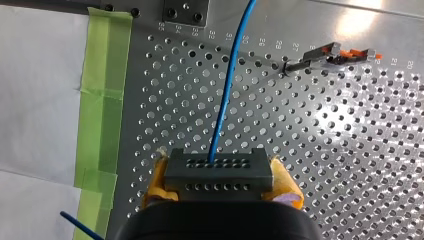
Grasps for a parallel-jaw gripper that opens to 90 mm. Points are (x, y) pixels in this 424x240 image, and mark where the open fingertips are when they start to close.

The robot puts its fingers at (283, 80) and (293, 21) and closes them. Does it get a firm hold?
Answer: No

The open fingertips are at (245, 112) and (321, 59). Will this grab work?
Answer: No

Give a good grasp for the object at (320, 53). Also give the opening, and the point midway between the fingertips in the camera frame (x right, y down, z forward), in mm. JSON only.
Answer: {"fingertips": [[332, 79], [341, 37]], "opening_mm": 32, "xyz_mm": [95, -54, 232]}

